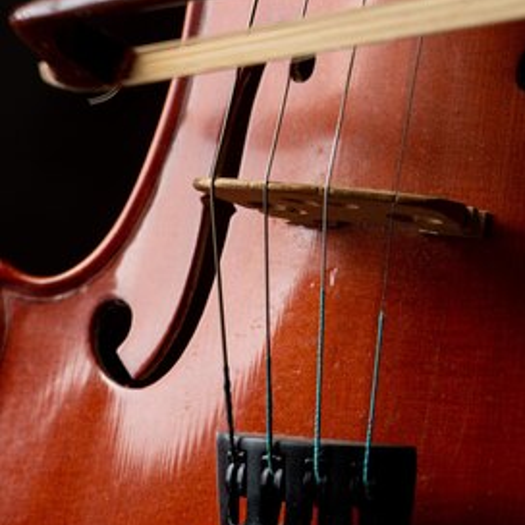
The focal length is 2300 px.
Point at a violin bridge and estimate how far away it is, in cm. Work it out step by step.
Pixel: (352, 209)
Edges: (197, 190), (487, 224)
Size in pixels = sqrt((487 - 197)**2 + (224 - 190)**2) = 292 px
Actual size ~ 4.4 cm
Depth = focal length * actual size / size in pixels = 2300 * 4.4 / 292 = 34.7 cm
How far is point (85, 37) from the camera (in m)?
0.333
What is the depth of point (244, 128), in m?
0.375
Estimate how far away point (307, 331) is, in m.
0.350
